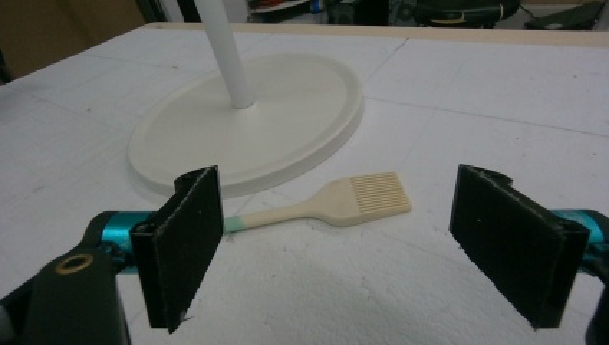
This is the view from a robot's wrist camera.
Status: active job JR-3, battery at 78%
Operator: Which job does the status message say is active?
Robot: The active job is JR-3.
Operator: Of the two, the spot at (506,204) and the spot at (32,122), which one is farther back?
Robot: The spot at (32,122)
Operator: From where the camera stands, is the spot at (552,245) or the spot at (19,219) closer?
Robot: The spot at (552,245)
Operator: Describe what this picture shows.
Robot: A robot gripper's two black pads are open over a white tabletop where a cream basting brush lies in front of a round white base with a pole.
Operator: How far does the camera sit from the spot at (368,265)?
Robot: Approx. 15.2 centimeters
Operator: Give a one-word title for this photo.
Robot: Gripper
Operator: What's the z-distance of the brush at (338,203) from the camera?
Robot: Approx. 18.5 centimeters
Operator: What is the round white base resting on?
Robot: The white tabletop
